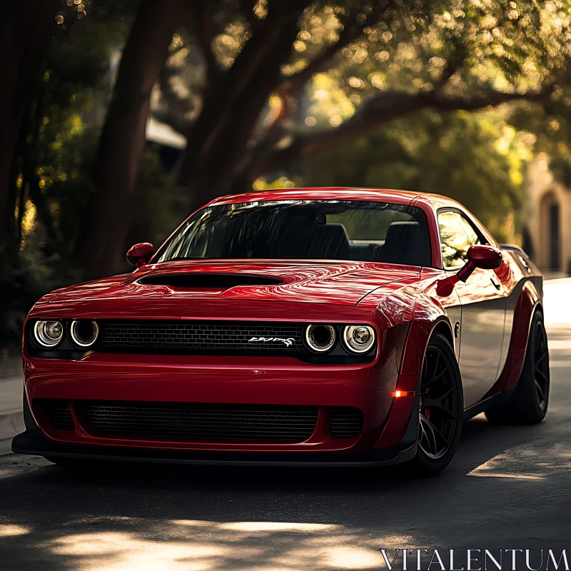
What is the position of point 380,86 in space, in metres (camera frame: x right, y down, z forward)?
(2.52, -5.31, 34.88)

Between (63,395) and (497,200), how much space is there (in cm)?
3766

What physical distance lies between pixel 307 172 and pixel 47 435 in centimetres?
4208

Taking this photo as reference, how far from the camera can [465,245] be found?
8461 millimetres

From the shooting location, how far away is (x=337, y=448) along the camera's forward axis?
632 cm

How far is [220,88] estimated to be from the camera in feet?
69.2

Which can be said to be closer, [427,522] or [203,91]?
[427,522]

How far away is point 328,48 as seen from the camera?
23.7 metres

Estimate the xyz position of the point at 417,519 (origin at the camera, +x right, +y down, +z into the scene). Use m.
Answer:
(0.59, 1.05, 5.91)

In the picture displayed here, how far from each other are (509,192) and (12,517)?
38477mm

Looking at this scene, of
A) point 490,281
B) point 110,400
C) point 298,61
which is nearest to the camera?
point 110,400

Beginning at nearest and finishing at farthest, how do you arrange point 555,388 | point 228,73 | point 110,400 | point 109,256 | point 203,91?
point 110,400 < point 555,388 < point 109,256 < point 228,73 < point 203,91

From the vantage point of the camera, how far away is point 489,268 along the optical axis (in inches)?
309

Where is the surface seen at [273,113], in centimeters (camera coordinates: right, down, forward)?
(-29, -427, 3247)

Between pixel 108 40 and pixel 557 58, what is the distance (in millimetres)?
6697

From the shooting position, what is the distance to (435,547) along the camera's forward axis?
5328 millimetres

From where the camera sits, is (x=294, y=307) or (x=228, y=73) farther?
(x=228, y=73)

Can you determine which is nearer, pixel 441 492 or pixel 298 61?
pixel 441 492

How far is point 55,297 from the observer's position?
6918 mm

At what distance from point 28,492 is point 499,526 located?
7.99 ft

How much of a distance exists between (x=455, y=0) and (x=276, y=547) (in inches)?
519

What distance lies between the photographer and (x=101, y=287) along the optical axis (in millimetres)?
6996

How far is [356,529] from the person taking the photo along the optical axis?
569 centimetres
